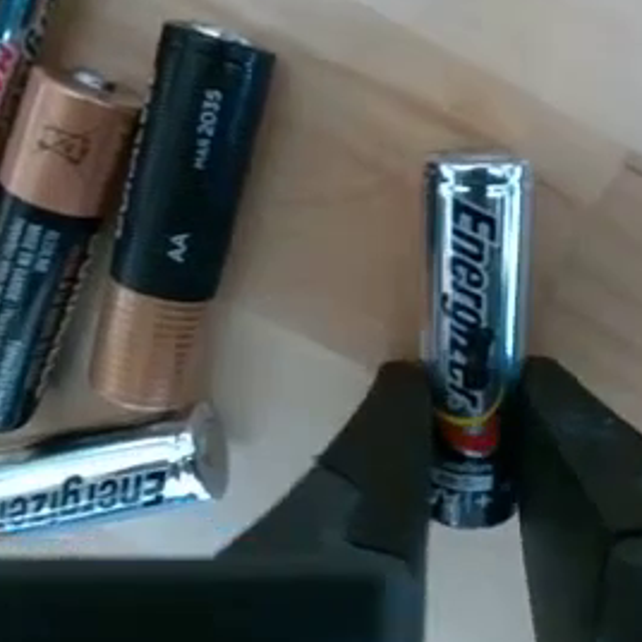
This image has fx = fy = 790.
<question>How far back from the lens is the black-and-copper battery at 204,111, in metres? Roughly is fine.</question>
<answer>0.09 m.</answer>
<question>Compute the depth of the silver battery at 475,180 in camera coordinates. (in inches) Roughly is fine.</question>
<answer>4 in.</answer>
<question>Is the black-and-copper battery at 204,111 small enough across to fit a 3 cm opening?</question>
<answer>Yes.</answer>
